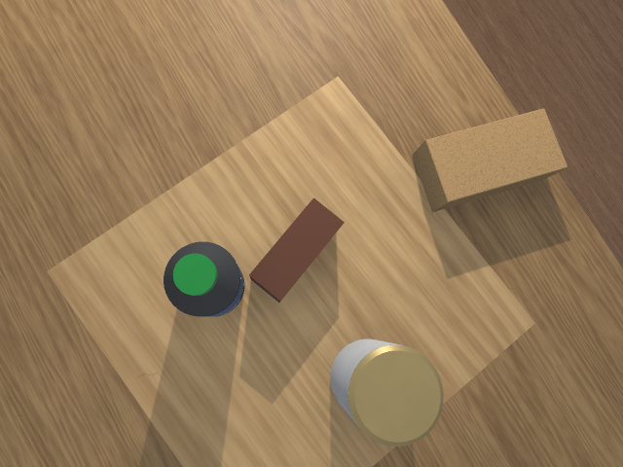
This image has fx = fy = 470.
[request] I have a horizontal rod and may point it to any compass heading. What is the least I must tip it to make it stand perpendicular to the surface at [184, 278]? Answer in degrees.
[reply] 90
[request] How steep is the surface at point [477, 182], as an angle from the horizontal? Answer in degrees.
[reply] 0
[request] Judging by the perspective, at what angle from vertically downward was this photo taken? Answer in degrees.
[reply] 12
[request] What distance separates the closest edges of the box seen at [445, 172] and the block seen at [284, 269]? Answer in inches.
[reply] 4.1
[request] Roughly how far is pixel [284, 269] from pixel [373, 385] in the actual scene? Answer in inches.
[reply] 5.0
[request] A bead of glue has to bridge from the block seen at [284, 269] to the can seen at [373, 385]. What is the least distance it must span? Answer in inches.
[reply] 3.0
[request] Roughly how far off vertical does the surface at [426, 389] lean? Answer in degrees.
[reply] 90
